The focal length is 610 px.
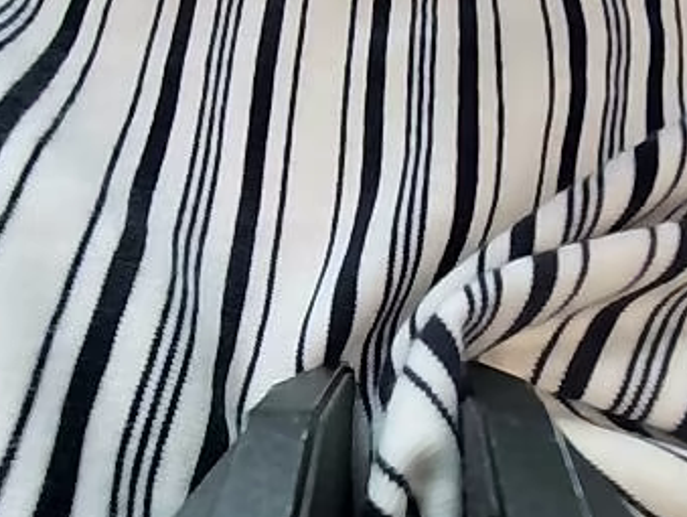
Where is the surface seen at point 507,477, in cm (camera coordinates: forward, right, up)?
(6.3, 1.8, -2.4)

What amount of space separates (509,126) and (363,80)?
27mm

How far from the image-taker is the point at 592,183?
0.322ft

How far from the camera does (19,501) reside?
3.00 inches

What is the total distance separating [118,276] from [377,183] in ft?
0.141

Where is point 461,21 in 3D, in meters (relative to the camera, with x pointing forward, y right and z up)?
(0.118, 0.022, 0.043)

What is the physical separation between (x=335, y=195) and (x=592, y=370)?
0.164 feet

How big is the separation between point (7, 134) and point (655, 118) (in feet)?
0.355

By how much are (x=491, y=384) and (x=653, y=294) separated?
1.27 inches

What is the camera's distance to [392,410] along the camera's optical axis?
0.262 ft

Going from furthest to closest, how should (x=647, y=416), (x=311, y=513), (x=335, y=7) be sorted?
(x=335, y=7) → (x=647, y=416) → (x=311, y=513)

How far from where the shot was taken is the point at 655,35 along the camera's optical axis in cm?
11.6

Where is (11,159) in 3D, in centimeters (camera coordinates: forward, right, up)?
(10.4, -5.1, 1.5)

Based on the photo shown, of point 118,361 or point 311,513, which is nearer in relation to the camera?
point 311,513

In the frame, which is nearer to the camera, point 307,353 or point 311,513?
point 311,513

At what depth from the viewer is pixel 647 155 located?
9.8 centimetres

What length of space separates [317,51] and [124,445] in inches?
2.94

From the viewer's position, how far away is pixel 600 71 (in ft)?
0.371

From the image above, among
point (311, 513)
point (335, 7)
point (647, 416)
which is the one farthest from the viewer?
point (335, 7)

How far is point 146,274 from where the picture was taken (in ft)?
0.321

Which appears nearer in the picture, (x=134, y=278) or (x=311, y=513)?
(x=311, y=513)

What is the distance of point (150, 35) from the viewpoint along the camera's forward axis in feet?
0.398

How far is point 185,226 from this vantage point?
0.337 ft
